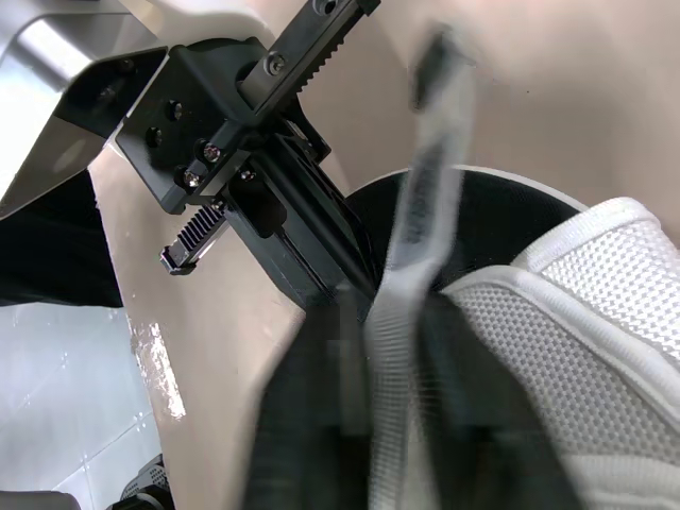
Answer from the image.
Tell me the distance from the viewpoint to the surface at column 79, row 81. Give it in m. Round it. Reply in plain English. Seen from the camera, the surface at column 79, row 81 lies at a depth of 0.08 m.
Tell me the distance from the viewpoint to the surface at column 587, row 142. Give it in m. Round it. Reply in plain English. Seen from the camera, the surface at column 587, row 142 lies at a depth of 0.13 m.
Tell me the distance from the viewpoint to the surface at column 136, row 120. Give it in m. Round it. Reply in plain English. Seen from the camera, the surface at column 136, row 120 lies at a depth of 0.12 m.
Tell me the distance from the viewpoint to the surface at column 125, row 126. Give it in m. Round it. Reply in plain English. Seen from the camera, the surface at column 125, row 126 lies at a depth of 0.12 m.
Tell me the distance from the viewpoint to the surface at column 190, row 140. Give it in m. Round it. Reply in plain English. Seen from the camera, the surface at column 190, row 140 lies at a depth of 0.11 m.
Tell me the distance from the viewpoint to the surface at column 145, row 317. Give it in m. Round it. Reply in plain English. Seen from the camera, the surface at column 145, row 317 lies at a depth of 0.26 m.
